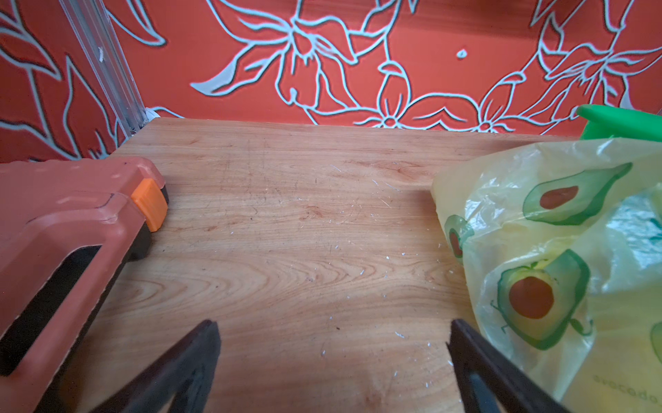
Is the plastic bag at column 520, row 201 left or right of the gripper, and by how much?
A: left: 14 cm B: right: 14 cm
B

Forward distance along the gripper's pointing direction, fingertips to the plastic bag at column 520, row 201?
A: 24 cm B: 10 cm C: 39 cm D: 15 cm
B

